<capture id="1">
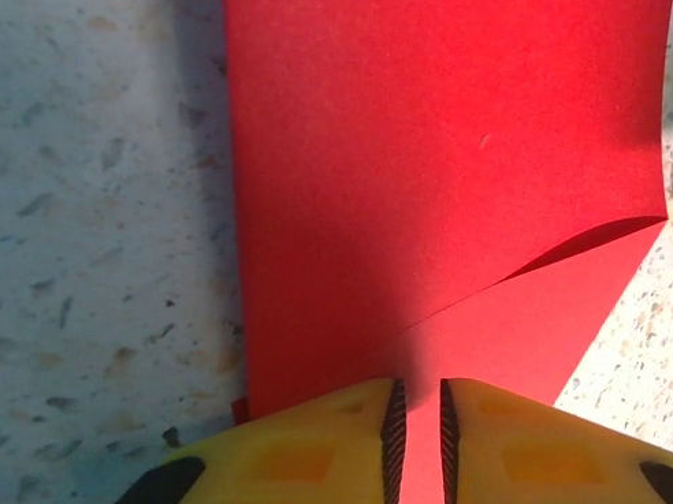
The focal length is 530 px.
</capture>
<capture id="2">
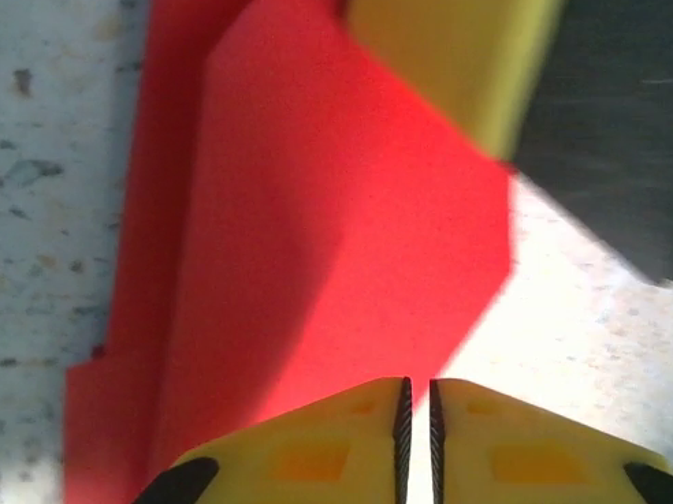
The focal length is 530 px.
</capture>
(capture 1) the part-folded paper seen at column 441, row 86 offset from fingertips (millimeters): right by 3, up by 53, forward by 13
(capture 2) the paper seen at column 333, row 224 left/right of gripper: left
